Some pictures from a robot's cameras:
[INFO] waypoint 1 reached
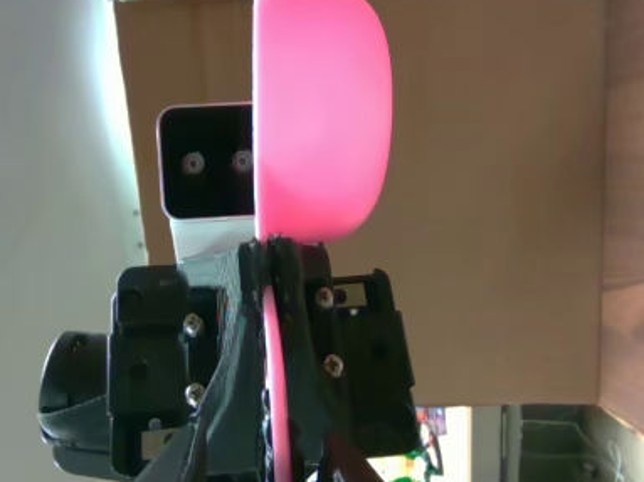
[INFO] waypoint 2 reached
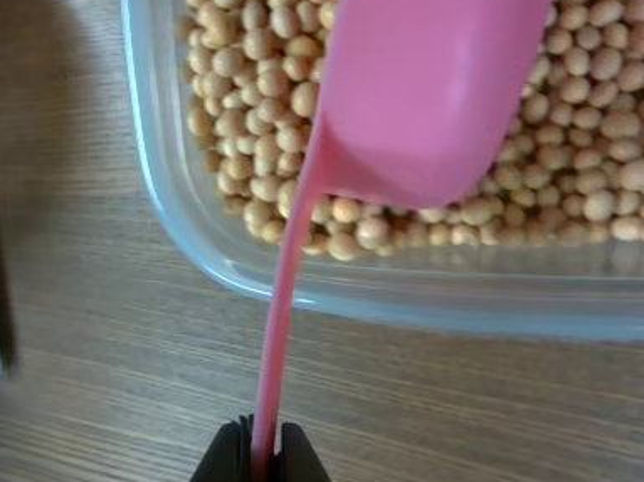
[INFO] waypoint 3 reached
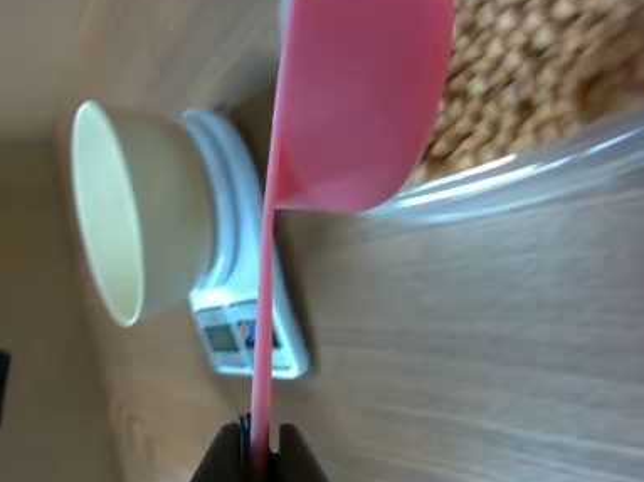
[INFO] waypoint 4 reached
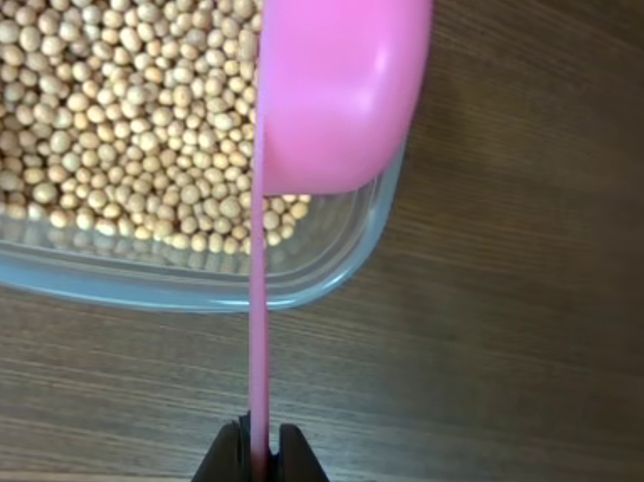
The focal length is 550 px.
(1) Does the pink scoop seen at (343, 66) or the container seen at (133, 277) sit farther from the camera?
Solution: The container
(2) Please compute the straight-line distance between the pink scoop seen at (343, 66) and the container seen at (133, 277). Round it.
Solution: 0.1 m
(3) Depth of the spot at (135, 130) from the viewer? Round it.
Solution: 0.2 m
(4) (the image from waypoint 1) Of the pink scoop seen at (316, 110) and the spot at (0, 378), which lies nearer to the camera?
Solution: The pink scoop seen at (316, 110)
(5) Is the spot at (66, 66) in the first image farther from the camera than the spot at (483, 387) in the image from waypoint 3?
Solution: Yes
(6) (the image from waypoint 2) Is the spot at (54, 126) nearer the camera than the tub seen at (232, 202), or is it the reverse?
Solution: The tub seen at (232, 202)
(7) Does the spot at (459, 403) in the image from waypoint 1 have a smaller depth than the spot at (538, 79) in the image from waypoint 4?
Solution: No
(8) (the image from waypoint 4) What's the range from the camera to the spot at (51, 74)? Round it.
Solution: 0.2 m
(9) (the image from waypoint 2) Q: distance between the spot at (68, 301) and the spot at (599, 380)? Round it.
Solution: 0.2 m
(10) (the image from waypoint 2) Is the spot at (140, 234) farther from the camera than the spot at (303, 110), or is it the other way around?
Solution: The spot at (140, 234)
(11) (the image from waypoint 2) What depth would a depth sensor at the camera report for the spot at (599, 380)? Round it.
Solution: 0.2 m
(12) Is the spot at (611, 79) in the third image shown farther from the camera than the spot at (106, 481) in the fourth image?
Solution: No
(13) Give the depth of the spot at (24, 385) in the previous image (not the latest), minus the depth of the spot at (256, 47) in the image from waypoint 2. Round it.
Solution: 0.9 m
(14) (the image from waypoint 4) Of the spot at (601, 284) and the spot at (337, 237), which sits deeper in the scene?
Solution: The spot at (601, 284)
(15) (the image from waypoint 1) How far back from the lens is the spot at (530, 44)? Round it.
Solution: 0.9 m
